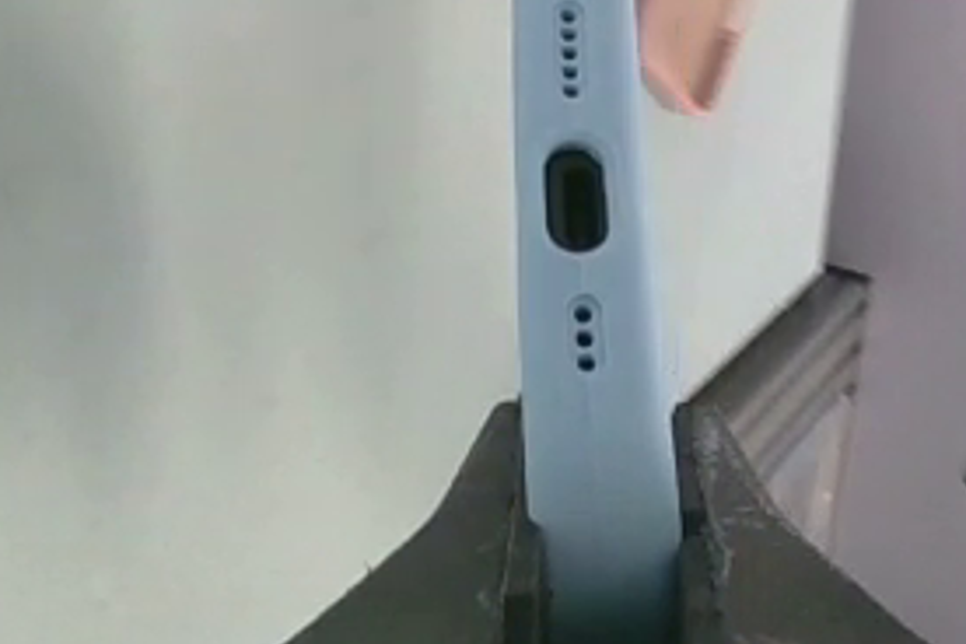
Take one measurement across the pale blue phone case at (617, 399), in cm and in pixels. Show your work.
Actual size ~ 1.3 cm
Opposite edges: (521, 405), (671, 397)
Size in pixels = sqrt((671 - 521)**2 + (405 - 397)**2) = 150 px
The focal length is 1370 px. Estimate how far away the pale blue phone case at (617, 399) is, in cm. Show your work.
Depth = focal length * actual size / size in pixels = 1370 * 1.3 / 150 = 11.9 cm
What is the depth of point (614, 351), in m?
0.115
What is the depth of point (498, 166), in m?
0.441
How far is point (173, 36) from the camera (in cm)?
30.5
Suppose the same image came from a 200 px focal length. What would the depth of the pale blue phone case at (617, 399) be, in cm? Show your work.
Depth = focal length * actual size / size in pixels = 200 * 1.3 / 150 = 1.7 cm
